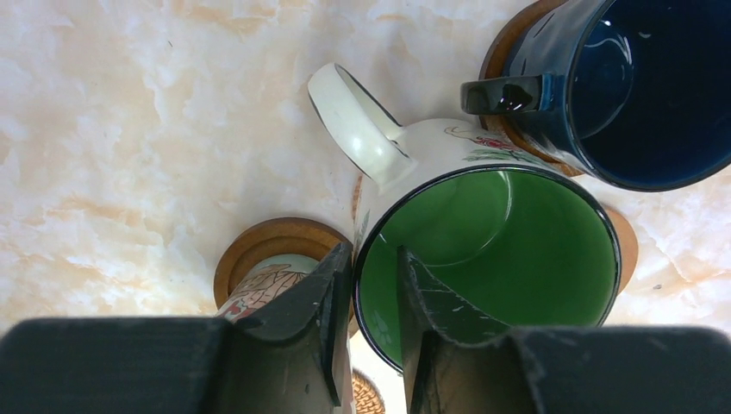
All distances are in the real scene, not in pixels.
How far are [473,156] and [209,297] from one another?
0.741ft

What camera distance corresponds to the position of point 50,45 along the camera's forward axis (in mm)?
216

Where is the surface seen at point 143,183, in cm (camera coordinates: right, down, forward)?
(-15.0, -1.6, 24.4)

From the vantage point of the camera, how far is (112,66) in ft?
0.725

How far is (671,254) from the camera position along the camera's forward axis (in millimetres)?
273

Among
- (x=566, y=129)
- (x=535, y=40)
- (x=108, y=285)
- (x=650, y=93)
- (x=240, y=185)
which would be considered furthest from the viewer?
(x=108, y=285)

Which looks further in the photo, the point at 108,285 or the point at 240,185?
the point at 108,285

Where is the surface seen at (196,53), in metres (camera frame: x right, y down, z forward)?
(-0.104, -0.091, 0.220)

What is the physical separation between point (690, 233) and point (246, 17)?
33.5 centimetres

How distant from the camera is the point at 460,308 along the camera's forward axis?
0.084 meters

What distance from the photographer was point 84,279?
0.868 feet

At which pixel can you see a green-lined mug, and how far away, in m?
(492, 250), 0.230 m

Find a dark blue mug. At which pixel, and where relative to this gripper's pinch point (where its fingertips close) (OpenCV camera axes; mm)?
(639,86), offset (153, -88, 61)

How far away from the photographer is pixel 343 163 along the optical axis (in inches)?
9.61

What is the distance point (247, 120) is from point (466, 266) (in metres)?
0.166

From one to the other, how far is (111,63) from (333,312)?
0.727 feet

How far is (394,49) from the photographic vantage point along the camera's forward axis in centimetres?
22.3

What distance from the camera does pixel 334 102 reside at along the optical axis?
0.140 metres

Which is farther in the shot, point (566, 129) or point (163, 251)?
point (163, 251)
